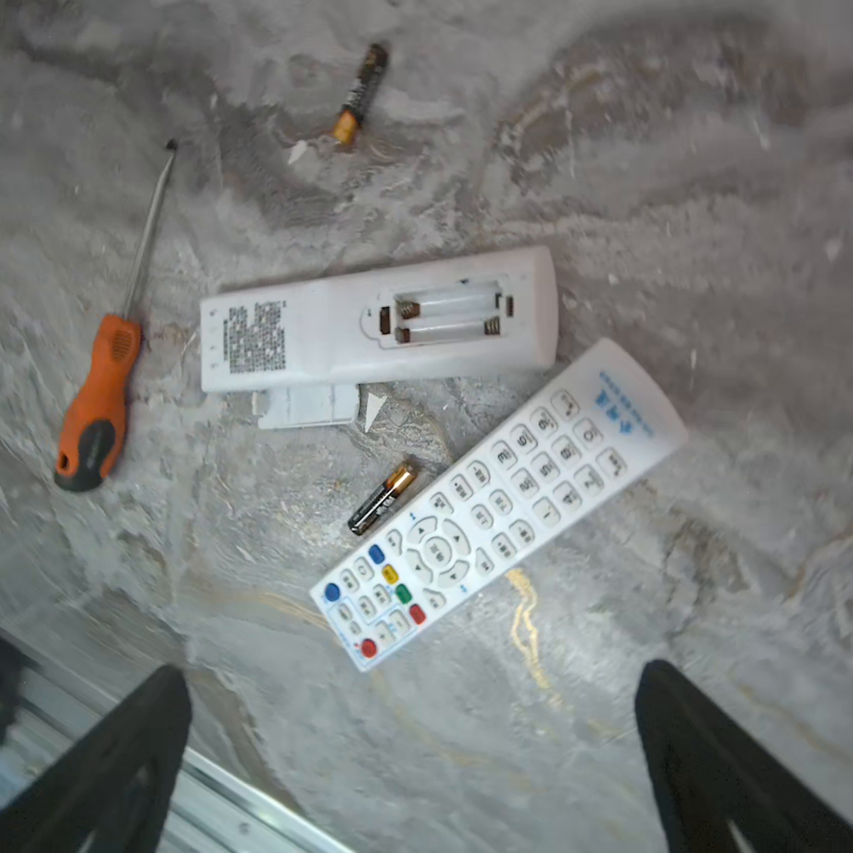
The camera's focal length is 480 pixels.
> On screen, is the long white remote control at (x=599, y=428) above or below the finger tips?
above
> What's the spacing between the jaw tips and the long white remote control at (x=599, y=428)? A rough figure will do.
130 millimeters
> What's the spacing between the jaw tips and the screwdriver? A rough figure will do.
257 millimeters
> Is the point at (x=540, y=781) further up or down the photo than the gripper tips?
down
